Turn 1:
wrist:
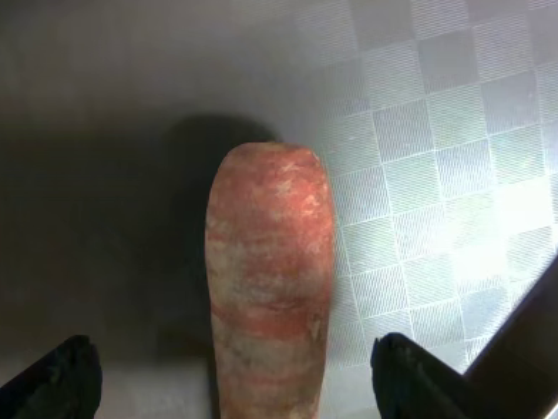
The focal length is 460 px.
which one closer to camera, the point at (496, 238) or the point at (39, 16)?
The point at (39, 16) is closer.
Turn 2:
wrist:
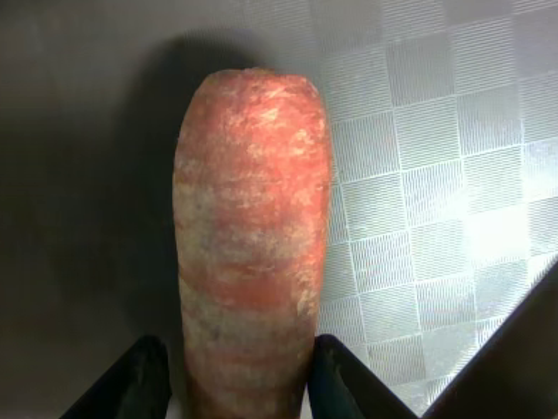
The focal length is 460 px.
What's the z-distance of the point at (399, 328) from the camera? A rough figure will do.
Approximately 11 cm.
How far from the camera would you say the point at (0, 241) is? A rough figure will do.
Roughly 9 cm from the viewpoint.
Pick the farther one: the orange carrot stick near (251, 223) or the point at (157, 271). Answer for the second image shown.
It would be the point at (157, 271).
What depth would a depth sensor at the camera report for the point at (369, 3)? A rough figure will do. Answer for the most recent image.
Around 9 cm.
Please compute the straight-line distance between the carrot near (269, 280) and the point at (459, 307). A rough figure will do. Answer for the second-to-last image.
Looks like 6 cm.
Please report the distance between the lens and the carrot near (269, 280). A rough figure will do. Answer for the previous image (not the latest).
It's about 9 cm away.
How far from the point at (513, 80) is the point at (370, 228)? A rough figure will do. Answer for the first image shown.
Close to 5 cm.
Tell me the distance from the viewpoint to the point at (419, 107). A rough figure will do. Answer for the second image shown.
That's 9 cm.
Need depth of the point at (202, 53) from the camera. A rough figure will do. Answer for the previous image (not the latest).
10 cm.
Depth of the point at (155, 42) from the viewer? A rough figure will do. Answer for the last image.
It's about 8 cm away.
